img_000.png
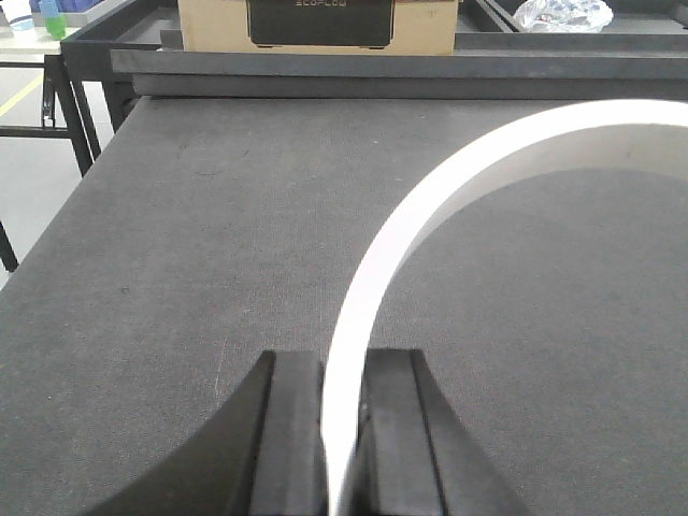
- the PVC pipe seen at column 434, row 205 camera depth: 4.9 inches.
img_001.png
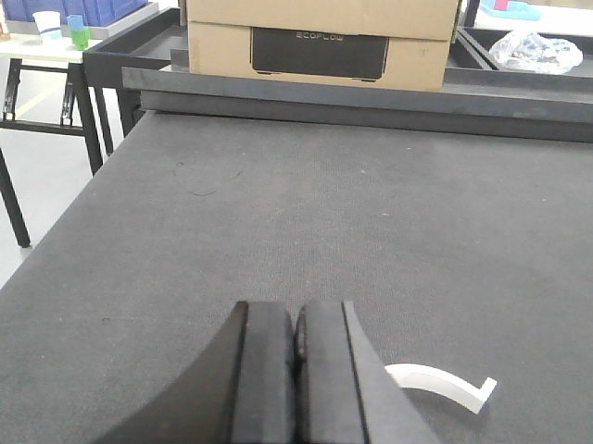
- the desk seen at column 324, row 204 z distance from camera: 25.6 inches.
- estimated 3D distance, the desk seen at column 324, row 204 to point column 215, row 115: 13.9 inches.
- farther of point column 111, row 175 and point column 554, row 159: Point column 554, row 159.
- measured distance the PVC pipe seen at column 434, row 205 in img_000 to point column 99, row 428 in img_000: 14.8 inches.
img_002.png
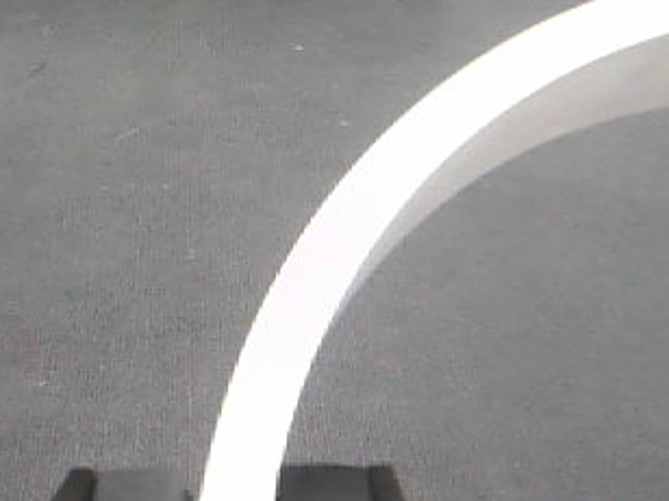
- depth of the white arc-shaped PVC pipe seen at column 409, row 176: 4.9 inches.
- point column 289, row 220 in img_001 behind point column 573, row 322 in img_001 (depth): 5.0 inches.
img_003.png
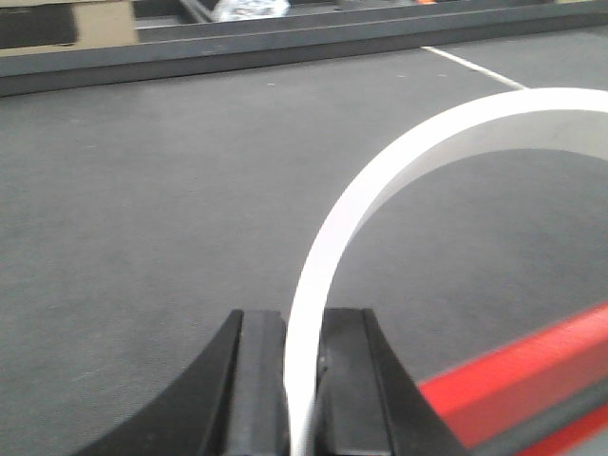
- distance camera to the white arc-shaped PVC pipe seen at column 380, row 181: 8.1 inches.
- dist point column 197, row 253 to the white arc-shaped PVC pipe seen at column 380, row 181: 15.2 inches.
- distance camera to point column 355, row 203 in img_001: 25.8 inches.
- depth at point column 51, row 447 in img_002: 18.5 inches.
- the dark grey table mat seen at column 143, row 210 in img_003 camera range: 24.7 inches.
